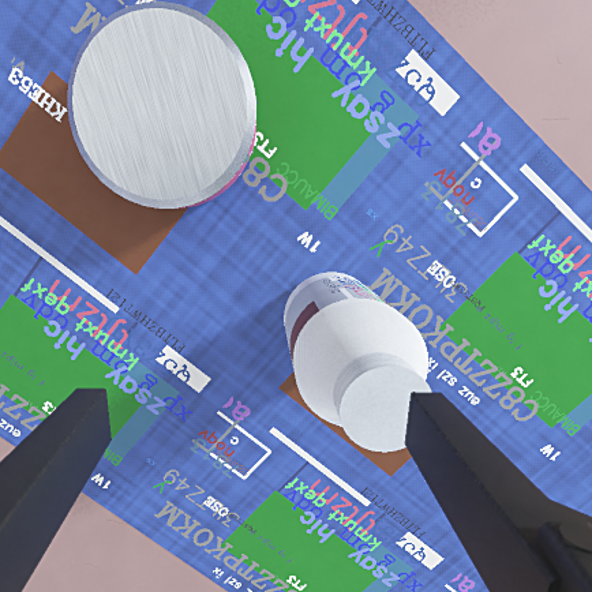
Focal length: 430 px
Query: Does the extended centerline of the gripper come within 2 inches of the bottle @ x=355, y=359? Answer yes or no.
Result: Yes
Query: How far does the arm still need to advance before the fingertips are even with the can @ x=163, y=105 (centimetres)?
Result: 11.5 centimetres
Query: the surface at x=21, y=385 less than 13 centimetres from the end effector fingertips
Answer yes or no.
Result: No
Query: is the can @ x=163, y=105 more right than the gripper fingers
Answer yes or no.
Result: No
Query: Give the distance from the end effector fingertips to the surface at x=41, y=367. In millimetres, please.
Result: 203 millimetres
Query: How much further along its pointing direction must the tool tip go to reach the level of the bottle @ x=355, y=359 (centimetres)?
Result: 4.5 centimetres
